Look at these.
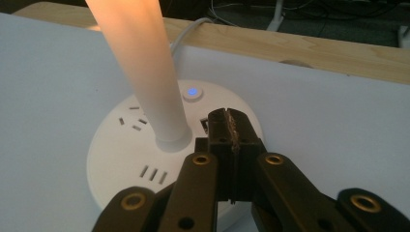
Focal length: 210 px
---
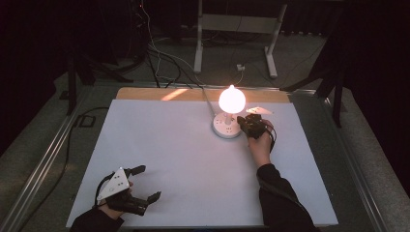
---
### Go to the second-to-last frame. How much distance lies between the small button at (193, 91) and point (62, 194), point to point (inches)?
4.8

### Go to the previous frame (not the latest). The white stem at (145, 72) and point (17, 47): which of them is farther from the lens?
point (17, 47)

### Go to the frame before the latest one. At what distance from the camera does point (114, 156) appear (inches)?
5.3

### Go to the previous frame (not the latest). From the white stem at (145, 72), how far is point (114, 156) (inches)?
2.8

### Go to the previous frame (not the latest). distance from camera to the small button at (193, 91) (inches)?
6.4

